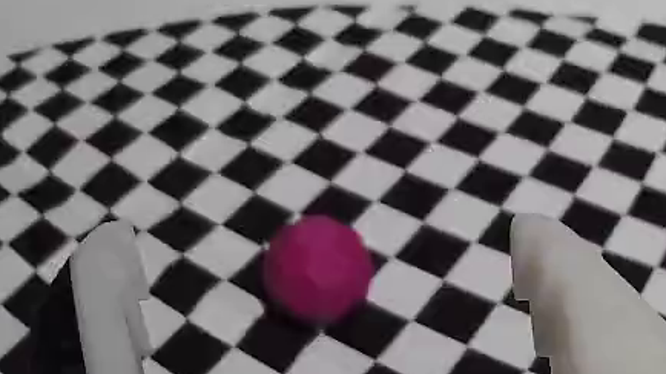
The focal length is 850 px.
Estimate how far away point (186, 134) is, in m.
0.331
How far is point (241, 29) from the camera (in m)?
0.397
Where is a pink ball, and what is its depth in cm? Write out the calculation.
Position in the image: (316, 262)
Edge pixels: (281, 306), (355, 232)
Size in the image = √((355 - 281)² + (306 - 232)²) = 105 px
True size ≈ 3.2 cm
Distance from the camera = focal length × true size / size in the image = 850 × 3.2 / 105 = 25.9 cm
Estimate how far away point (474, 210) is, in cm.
29.9
